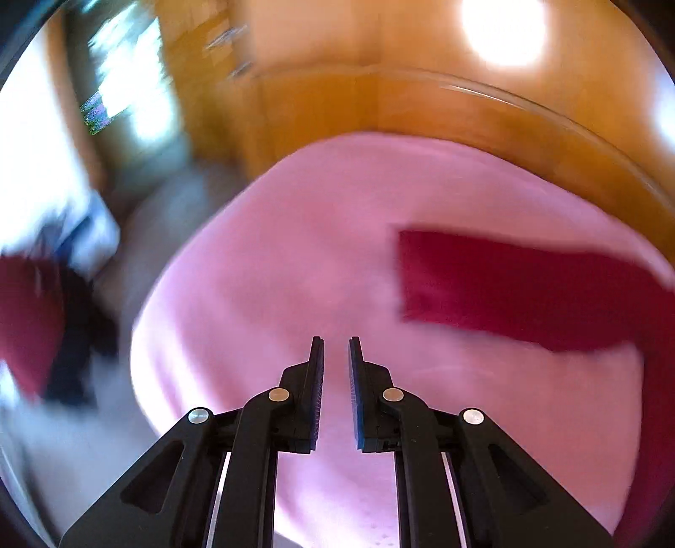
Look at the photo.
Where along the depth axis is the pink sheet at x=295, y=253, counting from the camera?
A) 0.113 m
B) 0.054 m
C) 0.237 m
C) 0.237 m
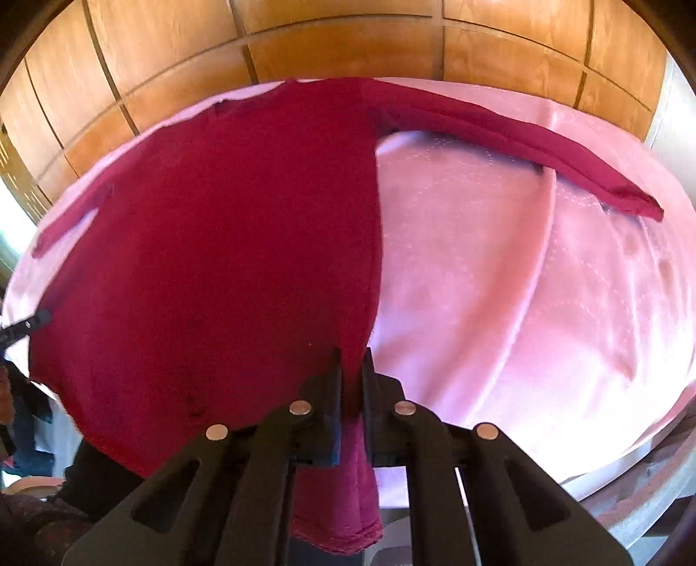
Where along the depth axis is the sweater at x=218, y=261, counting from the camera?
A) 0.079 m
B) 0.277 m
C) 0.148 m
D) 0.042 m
C) 0.148 m
